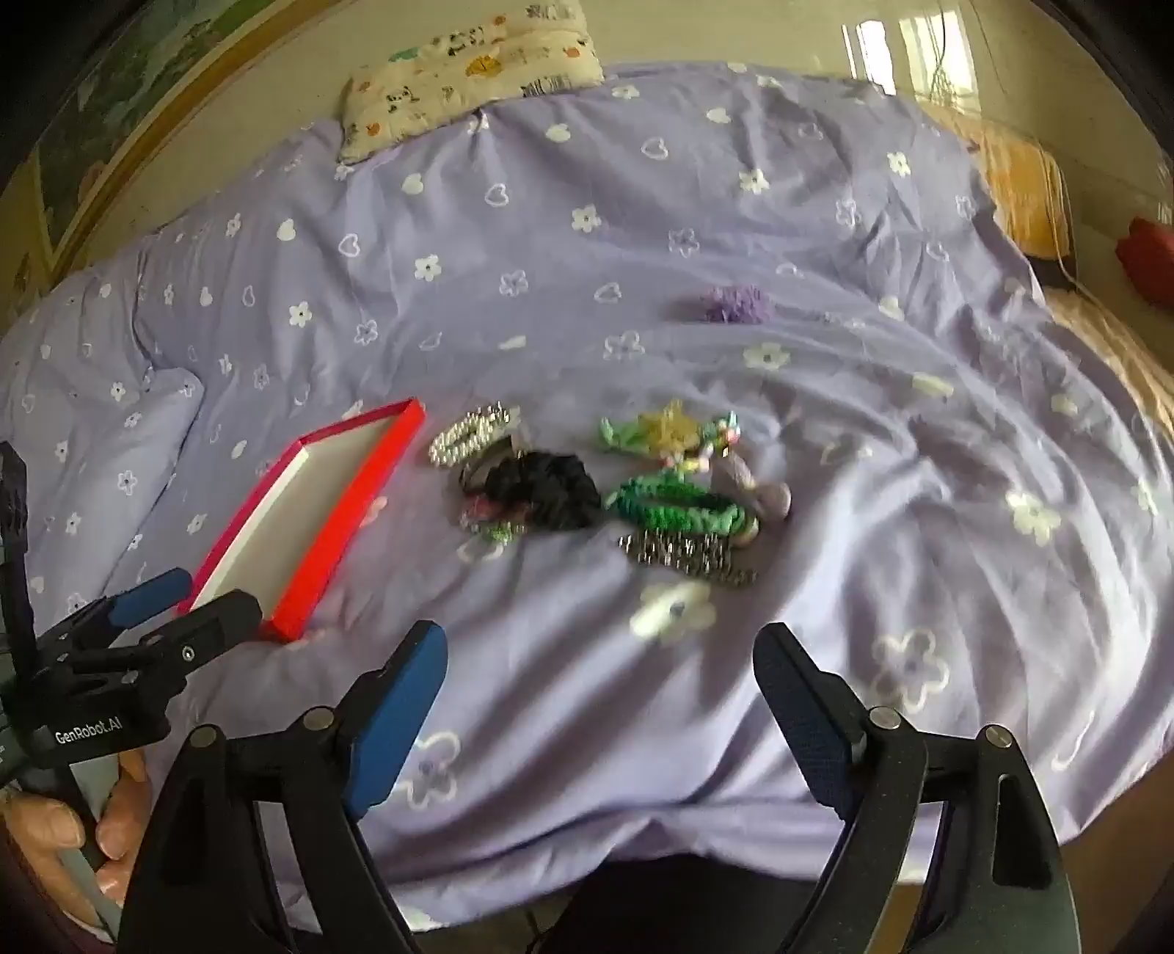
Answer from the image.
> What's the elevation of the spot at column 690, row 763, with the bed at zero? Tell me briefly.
Measured up from the bed, the spot at column 690, row 763 is at 0.0 in.
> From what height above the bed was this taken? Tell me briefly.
The camera is 7.3 in above the bed.
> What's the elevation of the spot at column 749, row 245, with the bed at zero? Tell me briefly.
Relative to the bed, the height of the spot at column 749, row 245 is 3.1 in.
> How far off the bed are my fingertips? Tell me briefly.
The tool tip's height over the bed is 2.9 in.
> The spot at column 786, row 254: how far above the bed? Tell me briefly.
Relative to the bed, the height of the spot at column 786, row 254 is 2.6 in.
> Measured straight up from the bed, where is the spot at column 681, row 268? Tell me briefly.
Relative to the bed, the height of the spot at column 681, row 268 is 1.9 in.
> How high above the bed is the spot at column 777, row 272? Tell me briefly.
The spot at column 777, row 272 is 1.6 in above the bed.
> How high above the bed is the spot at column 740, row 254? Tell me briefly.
Measured up from the bed, the spot at column 740, row 254 is at 2.6 in.
